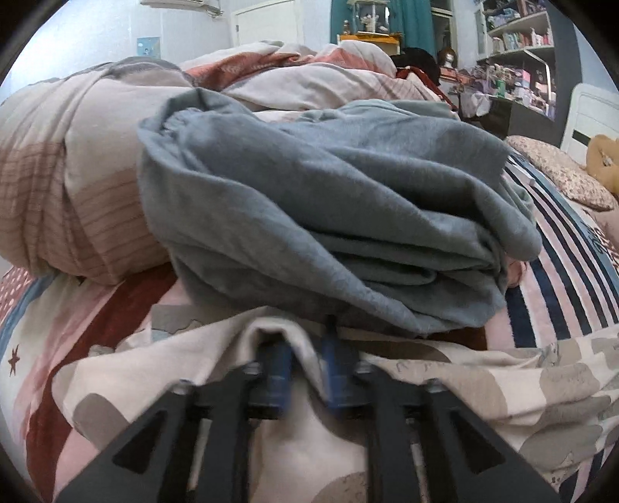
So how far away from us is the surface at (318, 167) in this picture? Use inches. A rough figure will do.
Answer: Roughly 3 inches
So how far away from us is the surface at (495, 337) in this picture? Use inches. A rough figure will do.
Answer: Roughly 6 inches
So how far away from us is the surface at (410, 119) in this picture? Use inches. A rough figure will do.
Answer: Roughly 5 inches
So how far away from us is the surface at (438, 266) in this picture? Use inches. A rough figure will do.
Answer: Roughly 4 inches
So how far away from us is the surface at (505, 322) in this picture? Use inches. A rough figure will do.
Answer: Roughly 6 inches
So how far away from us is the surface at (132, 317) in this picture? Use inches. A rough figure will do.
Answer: Roughly 7 inches
